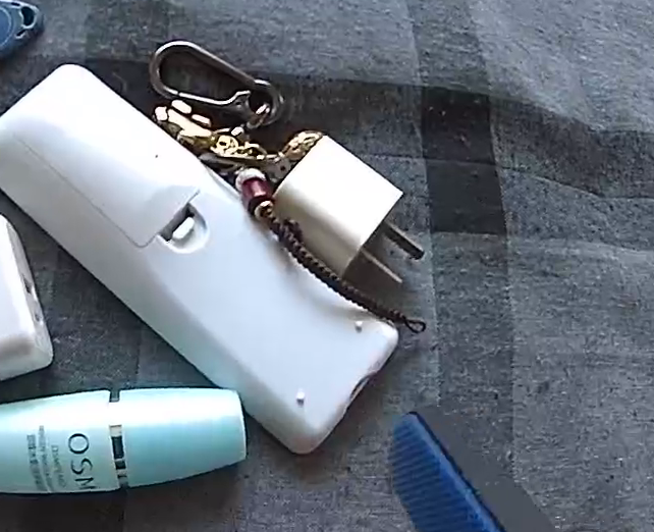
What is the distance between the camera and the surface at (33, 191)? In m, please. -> About 0.165 meters from the camera.
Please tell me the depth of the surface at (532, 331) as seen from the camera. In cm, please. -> Approximately 20.1 centimeters.
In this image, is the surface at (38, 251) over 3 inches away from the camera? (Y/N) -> Y
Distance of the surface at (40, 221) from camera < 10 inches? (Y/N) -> Y
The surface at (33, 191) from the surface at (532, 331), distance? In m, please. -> Looks like 0.163 meters.
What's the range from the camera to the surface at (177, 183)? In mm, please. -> 169 millimeters or so.
